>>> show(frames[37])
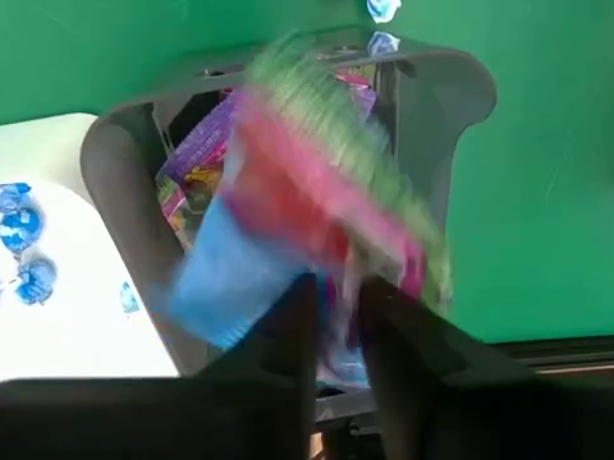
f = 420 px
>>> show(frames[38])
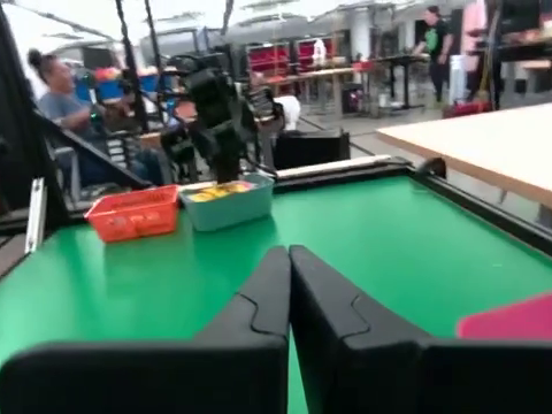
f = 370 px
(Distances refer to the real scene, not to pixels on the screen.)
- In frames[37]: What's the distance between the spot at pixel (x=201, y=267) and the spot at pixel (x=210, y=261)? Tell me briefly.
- That's roughly 0.4 centimeters.
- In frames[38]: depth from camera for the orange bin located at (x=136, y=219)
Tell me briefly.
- About 66.9 centimeters.
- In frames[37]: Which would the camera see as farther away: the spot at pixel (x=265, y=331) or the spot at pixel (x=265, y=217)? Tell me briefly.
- The spot at pixel (x=265, y=217) is farther.
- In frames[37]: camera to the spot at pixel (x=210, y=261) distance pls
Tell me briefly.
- 12.0 centimeters.
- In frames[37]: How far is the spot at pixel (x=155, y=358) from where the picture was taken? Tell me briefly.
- 29.6 centimeters, roughly.
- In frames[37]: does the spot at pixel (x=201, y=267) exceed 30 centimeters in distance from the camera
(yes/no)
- No.
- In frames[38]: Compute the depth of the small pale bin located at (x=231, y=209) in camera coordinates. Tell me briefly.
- About 66.0 centimeters from the camera.
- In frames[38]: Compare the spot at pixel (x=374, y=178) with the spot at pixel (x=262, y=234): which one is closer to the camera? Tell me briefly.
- The spot at pixel (x=262, y=234), by the look of it.
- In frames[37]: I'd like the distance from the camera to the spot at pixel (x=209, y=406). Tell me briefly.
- The depth is 3.4 centimeters.
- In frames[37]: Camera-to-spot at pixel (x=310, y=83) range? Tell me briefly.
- About 11.7 centimeters.
